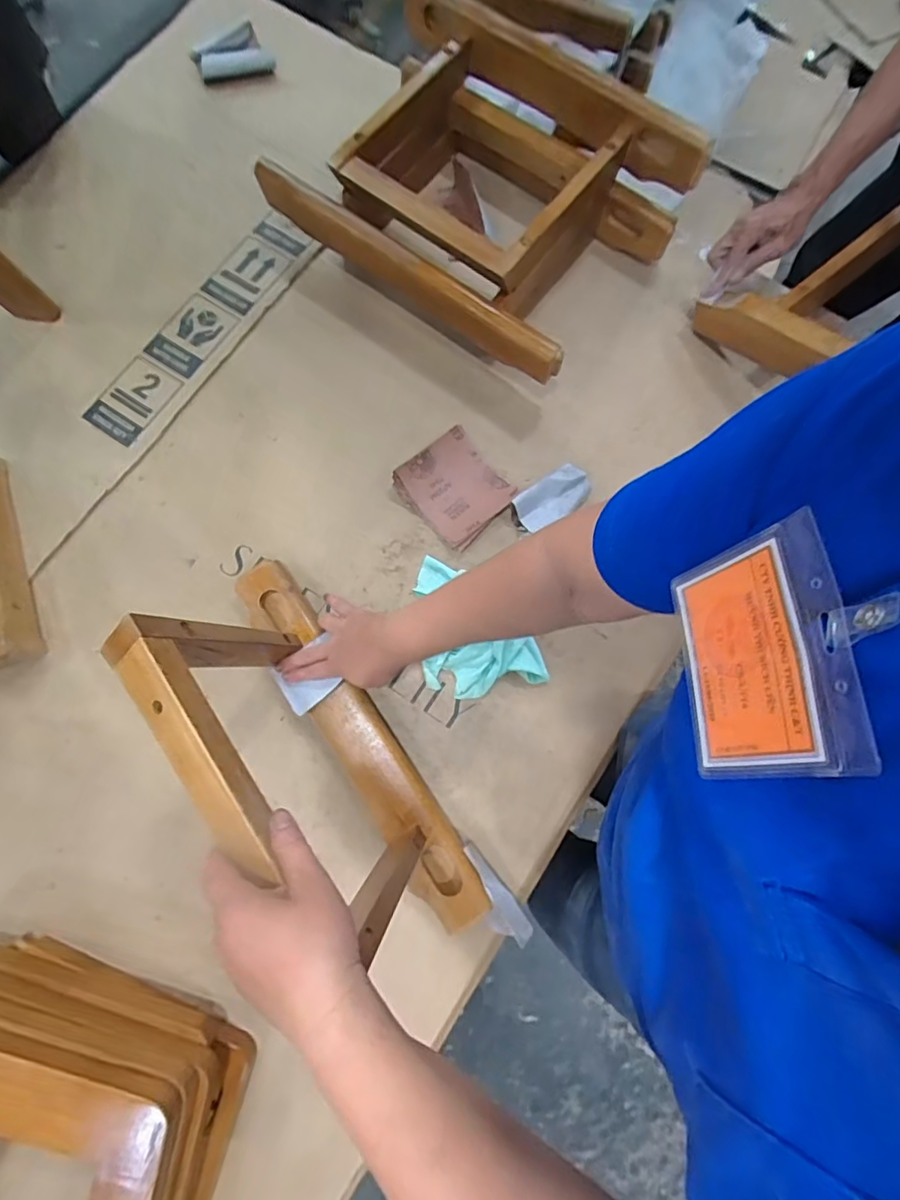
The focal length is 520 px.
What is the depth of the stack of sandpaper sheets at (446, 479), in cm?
70.6
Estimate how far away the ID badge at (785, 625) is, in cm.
22.7
